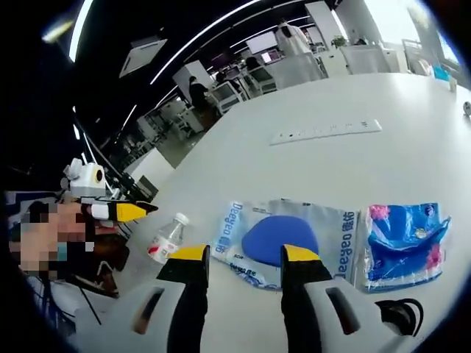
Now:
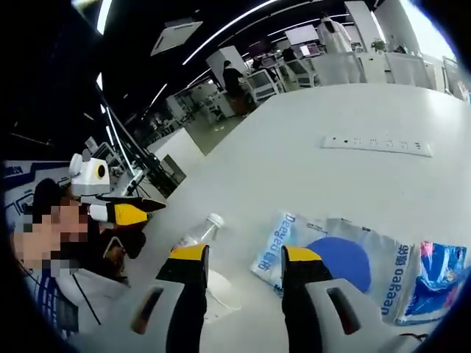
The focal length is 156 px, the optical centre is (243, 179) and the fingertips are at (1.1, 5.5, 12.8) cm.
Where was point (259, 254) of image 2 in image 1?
[215, 239]
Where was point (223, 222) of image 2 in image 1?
[188, 220]
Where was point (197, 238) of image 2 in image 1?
[166, 236]
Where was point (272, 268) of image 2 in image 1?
[227, 250]
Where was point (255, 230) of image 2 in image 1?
[212, 222]
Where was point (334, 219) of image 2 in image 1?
[275, 200]
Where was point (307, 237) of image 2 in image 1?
[253, 219]
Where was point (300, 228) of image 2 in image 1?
[247, 213]
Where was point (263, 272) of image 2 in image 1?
[220, 254]
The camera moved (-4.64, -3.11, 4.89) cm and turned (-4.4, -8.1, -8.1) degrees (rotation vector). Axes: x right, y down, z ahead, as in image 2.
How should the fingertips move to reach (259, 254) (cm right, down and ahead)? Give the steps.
Same point in image 1: (215, 239)
Lens distortion: too large to triangulate
Estimated depth: about 19.9 cm
Right of the camera: about 2.3 cm
Down from the camera: about 10.6 cm
From the fingertips = (right, down, depth) - fingertips = (2.3, 10.6, 19.9) - (1.1, 5.5, 12.8) = (1.2, 5.1, 7.1) cm
Would the fingertips close on that exact spot? no
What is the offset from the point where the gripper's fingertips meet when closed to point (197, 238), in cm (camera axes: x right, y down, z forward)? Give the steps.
Same point in image 1: (166, 236)
Lens distortion: significant, but it mostly cancels in the depth
Without the rotation = (166, 236) rotated by (4.4, 8.1, 8.1) degrees = (187, 211)
Shift in y = 211 - 238 = -27 px
Pixels from centre = 211 - 179 = 32 px
Depth = (focal length * move down - pixels from centre * move ahead) / shift = (156 * (-3.11) - 32 * 4.89) / (-27) = (-485.16 - 156.48) / (-27) = -641.64 / (-27) = 23.8 cm
Right of the camera: about -7.6 cm
Down from the camera: about 9.9 cm
From the fingertips = (right, down, depth) - fingertips = (-7.6, 9.9, 23.8) - (1.1, 5.5, 12.8) = (-8.7, 4.4, 11.0) cm
Would the fingertips close on that exact spot? no
